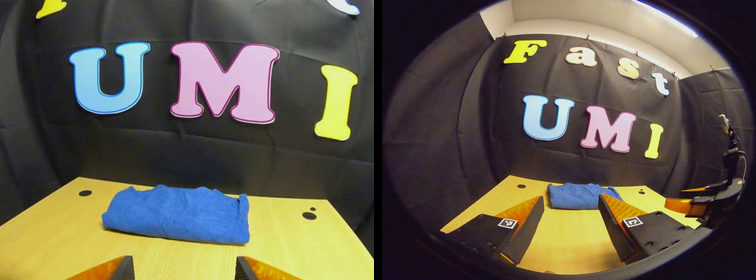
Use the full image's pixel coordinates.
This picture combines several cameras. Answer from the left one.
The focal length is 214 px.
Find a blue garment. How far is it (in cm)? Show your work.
Location: (180, 214)
Edge pixels: (107, 207), (248, 218)
Size in pixels = √((248 - 107)² + (218 - 207)²) = 141 px
Physical size ≈ 42.5 cm
Depth = focal length · physical size / size in pixels = 214 · 42.5 / 141 = 64.5 cm
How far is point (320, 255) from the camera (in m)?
0.448
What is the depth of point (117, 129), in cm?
79.5
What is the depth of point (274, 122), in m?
0.670
